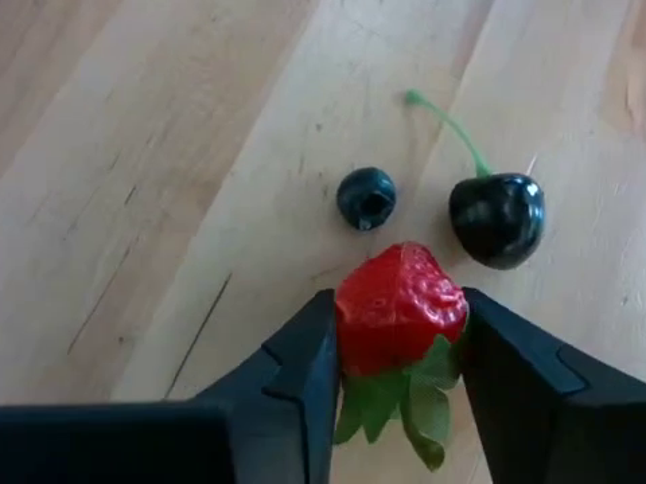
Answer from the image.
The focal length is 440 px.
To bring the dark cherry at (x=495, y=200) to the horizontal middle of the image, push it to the left.
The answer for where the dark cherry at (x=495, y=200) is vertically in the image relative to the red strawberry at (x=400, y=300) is up.
